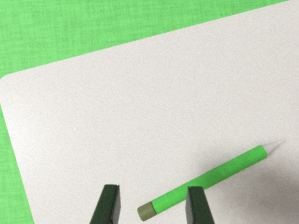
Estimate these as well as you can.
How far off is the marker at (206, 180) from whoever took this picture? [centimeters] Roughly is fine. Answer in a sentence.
The range from the camera to the marker at (206, 180) is 20 cm.
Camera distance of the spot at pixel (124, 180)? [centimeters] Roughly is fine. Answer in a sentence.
In camera coordinates, the spot at pixel (124, 180) has a depth of 21 cm.
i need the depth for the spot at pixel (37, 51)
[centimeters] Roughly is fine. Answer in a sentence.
In camera coordinates, the spot at pixel (37, 51) has a depth of 21 cm.
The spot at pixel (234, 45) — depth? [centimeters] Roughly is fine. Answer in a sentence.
Along the camera's viewing axis, the spot at pixel (234, 45) is 22 cm out.
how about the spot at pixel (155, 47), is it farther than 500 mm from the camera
No
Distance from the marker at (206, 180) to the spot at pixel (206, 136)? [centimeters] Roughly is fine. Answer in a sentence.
The distance of the spot at pixel (206, 136) from the marker at (206, 180) is about 4 cm.
